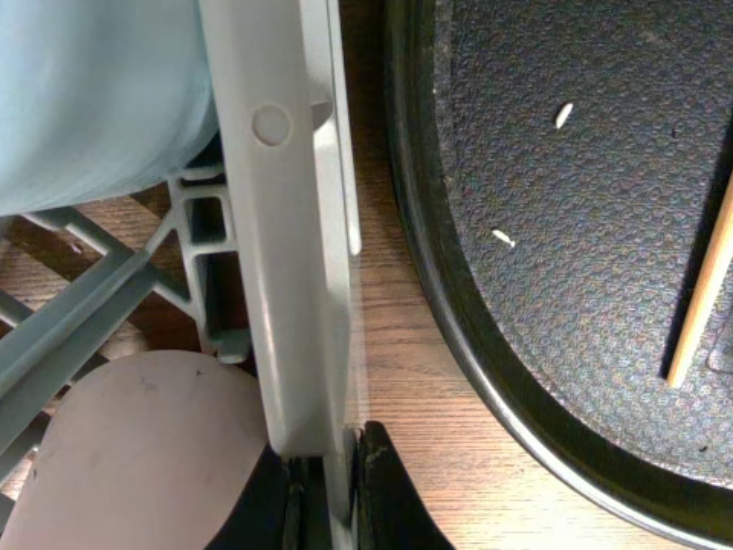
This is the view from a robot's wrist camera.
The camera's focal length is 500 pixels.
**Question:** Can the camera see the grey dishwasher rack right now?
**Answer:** yes

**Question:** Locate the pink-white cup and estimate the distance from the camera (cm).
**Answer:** (138,460), 12.0 cm

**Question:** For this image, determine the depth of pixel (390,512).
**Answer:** about 6.2 cm

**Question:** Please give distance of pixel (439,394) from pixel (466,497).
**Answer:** about 5.0 cm

